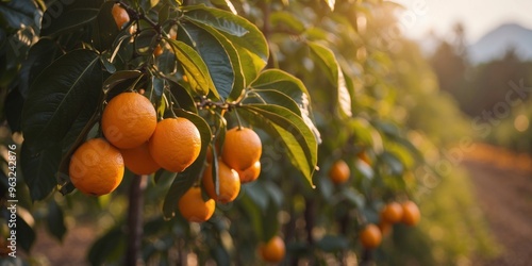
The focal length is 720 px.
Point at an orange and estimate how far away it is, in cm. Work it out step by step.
Pixel: (96, 167)
Edges: (88, 194), (104, 139)
Apparent size = √((104 - 88)² + (194 - 139)²) = 57 px
Actual size ≈ 7.3 cm
Depth = focal length × actual size / apparent size = 720 × 7.3 / 57 = 92.2 cm
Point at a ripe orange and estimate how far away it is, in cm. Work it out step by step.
Pixel: (129, 120)
Edges: (112, 143), (145, 97)
Apparent size = √((145 - 112)² + (143 - 97)²) = 57 px
Actual size ≈ 7.1 cm
Depth = focal length × actual size / apparent size = 720 × 7.1 / 57 = 89.7 cm
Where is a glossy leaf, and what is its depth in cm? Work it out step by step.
Pixel: (61, 97)
Edges: (27, 144), (93, 52)
Apparent size = √((93 - 27)² + (144 - 52)²) = 113 px
Actual size ≈ 14.8 cm
Depth = focal length × actual size / apparent size = 720 × 14.8 / 113 = 94.3 cm
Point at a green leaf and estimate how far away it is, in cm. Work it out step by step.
Pixel: (192, 169)
Edges: (170, 217), (202, 118)
Apparent size = √((202 - 170)² + (217 - 118)²) = 104 px
Actual size ≈ 15.3 cm
Depth = focal length × actual size / apparent size = 720 × 15.3 / 104 = 105.9 cm
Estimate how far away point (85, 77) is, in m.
0.965
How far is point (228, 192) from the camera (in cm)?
104.1
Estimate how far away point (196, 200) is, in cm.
109.1
